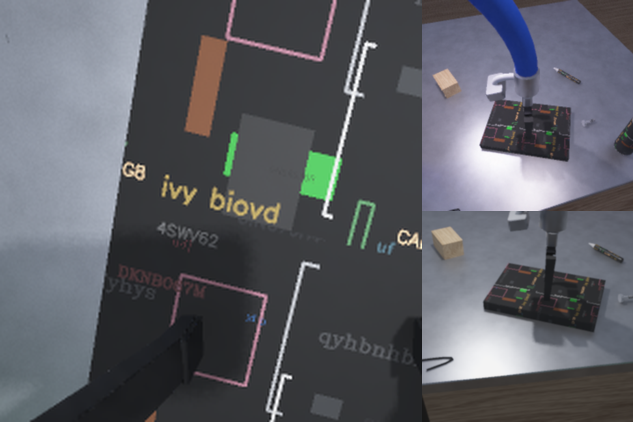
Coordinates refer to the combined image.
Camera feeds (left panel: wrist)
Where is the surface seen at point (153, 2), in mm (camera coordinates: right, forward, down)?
(-16, 159, -66)

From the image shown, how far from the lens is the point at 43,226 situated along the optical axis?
0.20m

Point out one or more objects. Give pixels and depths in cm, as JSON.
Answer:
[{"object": "book", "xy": [344, 223], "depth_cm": 15.1}]

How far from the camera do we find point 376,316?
0.497 ft

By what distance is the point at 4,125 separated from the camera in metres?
0.20

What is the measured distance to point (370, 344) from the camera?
0.15 m

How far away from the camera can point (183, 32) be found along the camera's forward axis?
0.516 feet

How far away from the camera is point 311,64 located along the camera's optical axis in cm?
14.7

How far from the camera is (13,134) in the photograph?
203 millimetres

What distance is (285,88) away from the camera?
151mm

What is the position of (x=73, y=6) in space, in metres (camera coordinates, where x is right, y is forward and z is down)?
(-0.048, 0.189, -0.075)
